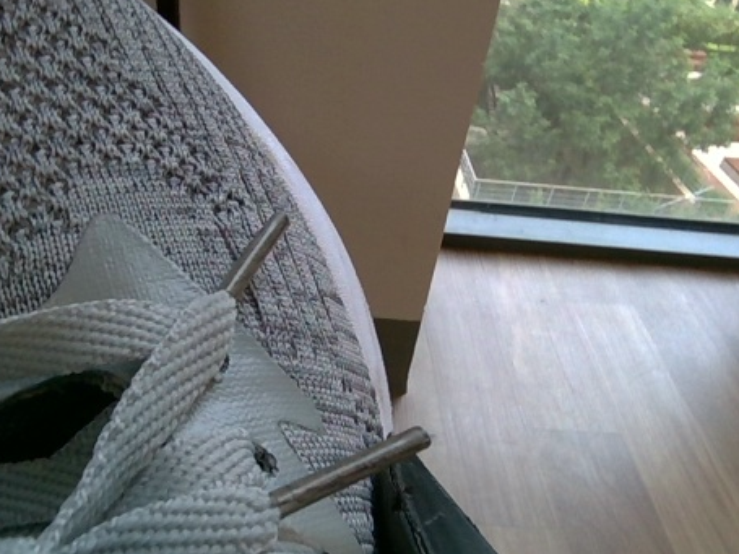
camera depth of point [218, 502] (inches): 2.3
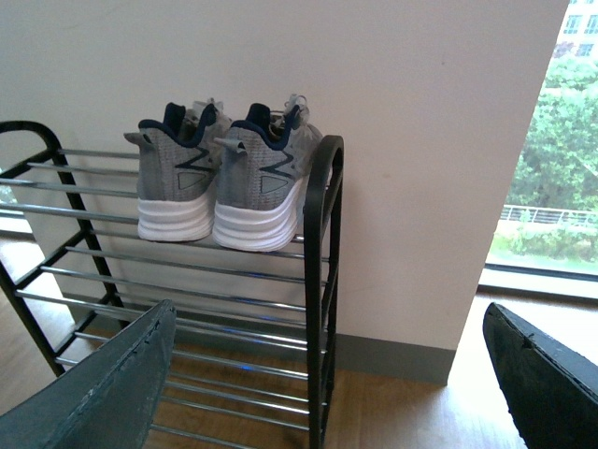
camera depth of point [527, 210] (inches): 42.4
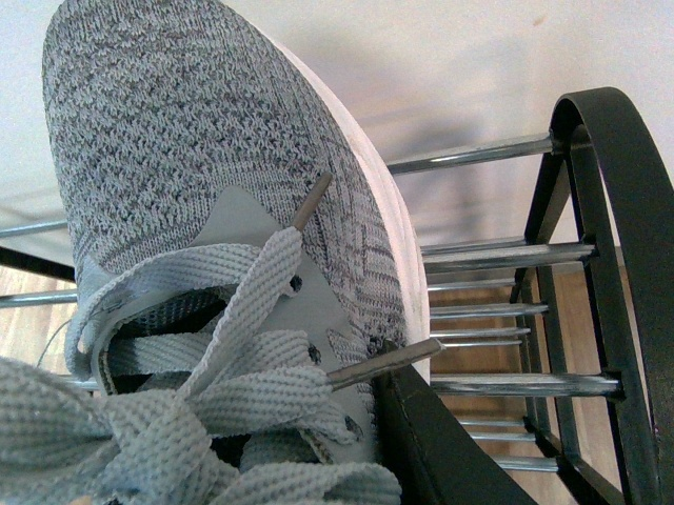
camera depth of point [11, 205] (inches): 15.7
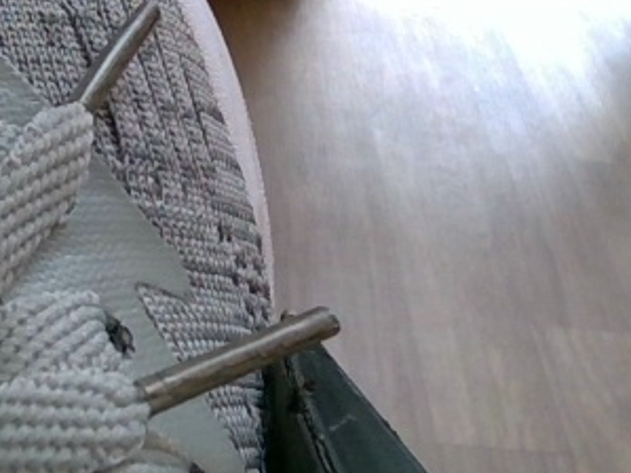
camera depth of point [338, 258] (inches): 31.4
